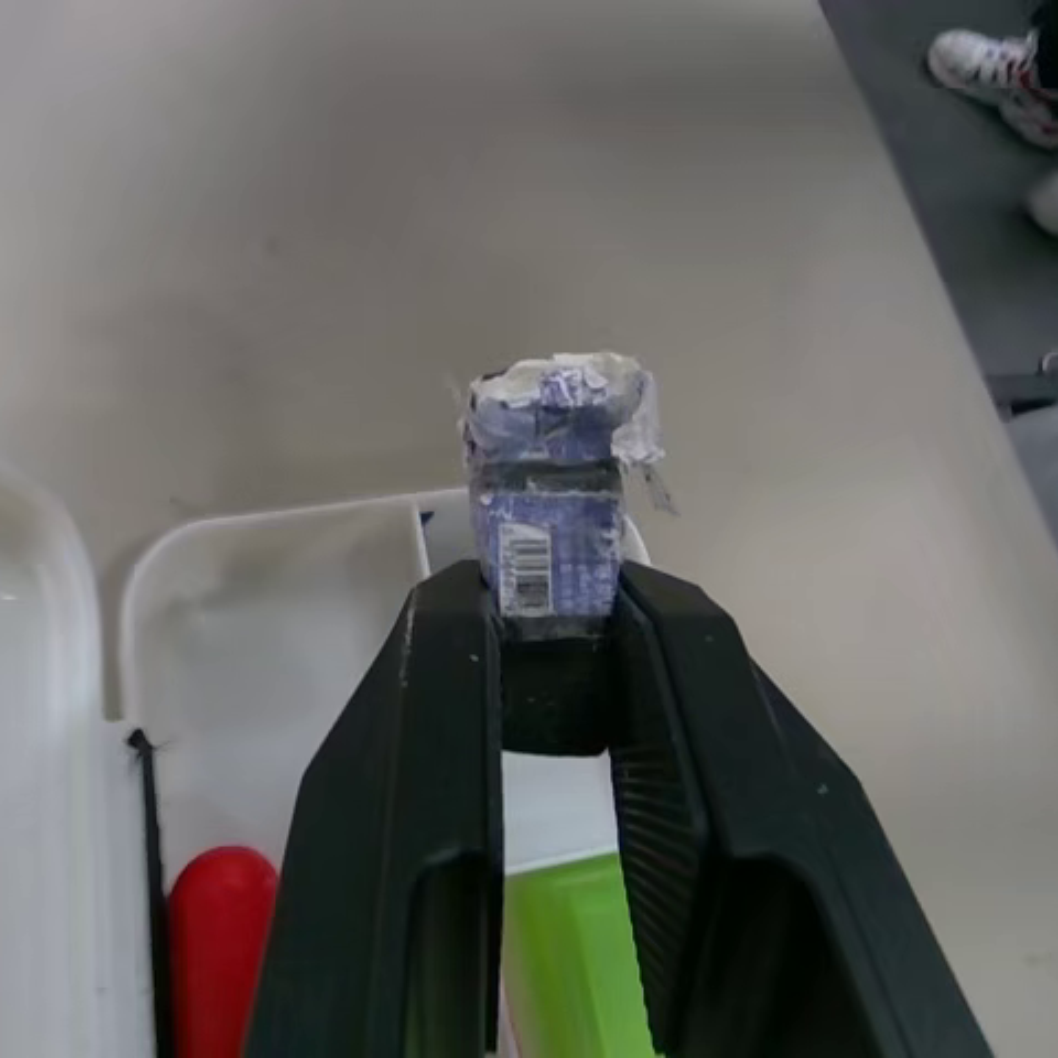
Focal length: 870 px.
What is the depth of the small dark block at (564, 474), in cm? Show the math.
True size ~ 2.8 cm
Opposite edges: (552, 359), (581, 630)
Size in pixels = sqrt((581 - 552)**2 + (630 - 359)**2) = 273 px
Distance from the camera = focal length * true size / size in pixels = 870 * 2.8 / 273 = 8.9 cm
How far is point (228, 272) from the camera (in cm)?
19.0
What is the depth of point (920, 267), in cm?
22.0
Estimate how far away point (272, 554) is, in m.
0.164
